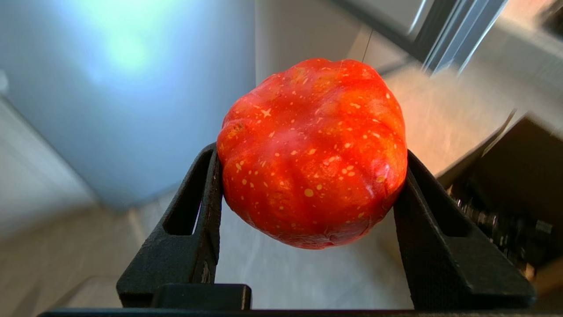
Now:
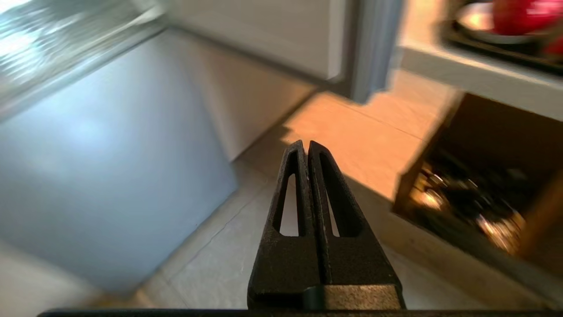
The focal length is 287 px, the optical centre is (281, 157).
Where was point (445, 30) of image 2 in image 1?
[554, 20]
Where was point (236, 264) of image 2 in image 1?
[231, 219]
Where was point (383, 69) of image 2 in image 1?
[470, 38]
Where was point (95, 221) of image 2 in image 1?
[113, 127]
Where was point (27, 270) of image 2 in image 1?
[38, 152]
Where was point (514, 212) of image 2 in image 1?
[527, 265]
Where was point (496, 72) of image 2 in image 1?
out of view
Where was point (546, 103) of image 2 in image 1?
out of view
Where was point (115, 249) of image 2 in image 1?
[123, 163]
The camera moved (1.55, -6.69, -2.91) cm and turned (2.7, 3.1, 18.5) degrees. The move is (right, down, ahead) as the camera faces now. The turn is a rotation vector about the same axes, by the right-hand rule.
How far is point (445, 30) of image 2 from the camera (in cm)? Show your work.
Same point in image 1: (554, 20)
Lens distortion: small
Corrected for the turn = (554, 20) rotated by (-2.7, -3.1, -18.5) degrees = (469, -30)
Disparity in y = -30 - 30 = -60 px
Pixels from centre = -30 - 157 = -187 px
Depth = (focal length * move down - pixels from centre * move ahead) / disparity = (287 * (-6.69) - (-187) * (-2.91)) / (-60) = (-1920.03 - 544.17) / (-60) = -2464.2 / (-60) = 41.1 cm
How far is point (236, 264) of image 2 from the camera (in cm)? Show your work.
Same point in image 1: (231, 219)
Lens distortion: small
Corrected for the turn = (231, 219) rotated by (-2.7, -3.1, -18.5) degrees = (239, 249)
Disparity in y = 249 - 264 = -15 px
Pixels from centre = 249 - 157 = 92 px
Depth = (focal length * move down - pixels from centre * move ahead) / disparity = (287 * (-6.69) - 92 * (-2.91)) / (-15) = (-1920.03 - (-267.72)) / (-15) = -1652.31 / (-15) = 110.2 cm
